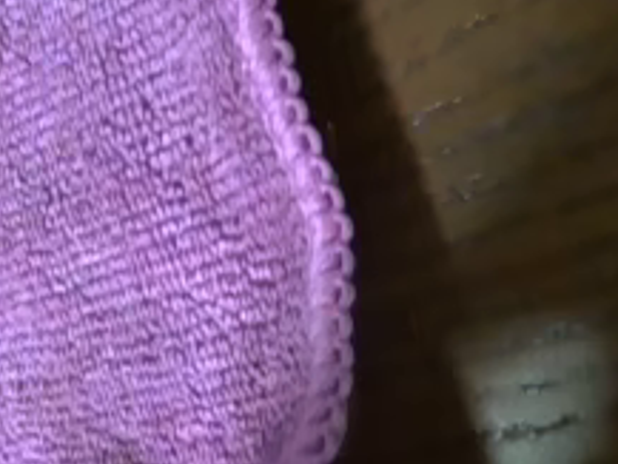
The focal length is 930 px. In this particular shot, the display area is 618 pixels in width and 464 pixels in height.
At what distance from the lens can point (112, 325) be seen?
10.8 centimetres

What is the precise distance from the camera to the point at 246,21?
9.0 centimetres

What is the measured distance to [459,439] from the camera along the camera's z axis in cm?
9.0

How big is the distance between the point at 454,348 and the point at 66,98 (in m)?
0.053

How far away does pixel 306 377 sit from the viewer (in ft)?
0.302

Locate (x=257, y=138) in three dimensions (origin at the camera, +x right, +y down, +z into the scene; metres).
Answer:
(-0.005, -0.009, 0.093)

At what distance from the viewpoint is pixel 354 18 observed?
88 millimetres

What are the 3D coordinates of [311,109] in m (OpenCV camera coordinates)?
(0.000, -0.012, 0.092)

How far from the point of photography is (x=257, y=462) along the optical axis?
9.8 cm

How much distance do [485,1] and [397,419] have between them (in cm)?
4.1

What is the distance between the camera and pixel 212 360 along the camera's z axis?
3.95 inches

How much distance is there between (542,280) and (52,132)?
2.38 inches

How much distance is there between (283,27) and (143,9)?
0.056 feet

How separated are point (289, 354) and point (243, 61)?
0.097 feet

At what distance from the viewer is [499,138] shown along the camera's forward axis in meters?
0.082

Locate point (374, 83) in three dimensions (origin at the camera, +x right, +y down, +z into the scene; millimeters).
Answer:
(6, -14, 88)

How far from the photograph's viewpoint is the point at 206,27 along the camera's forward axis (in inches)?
3.73
